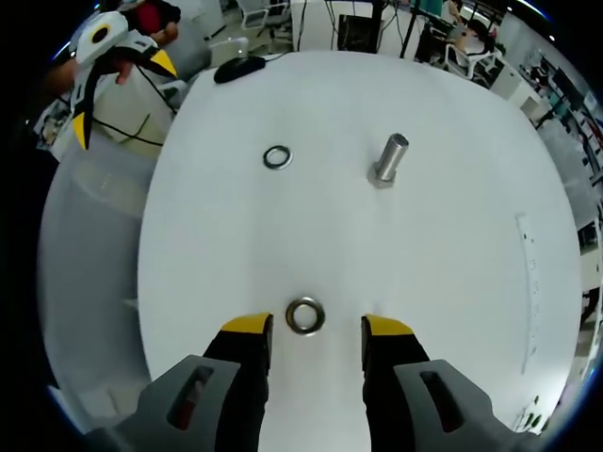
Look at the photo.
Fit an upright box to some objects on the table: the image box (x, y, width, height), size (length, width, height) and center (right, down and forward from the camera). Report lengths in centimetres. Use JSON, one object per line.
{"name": "metal hex bolt", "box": [367, 134, 42, 54], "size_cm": [2.9, 1.7, 6.7], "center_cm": [8.2, -5.9, 17.4]}

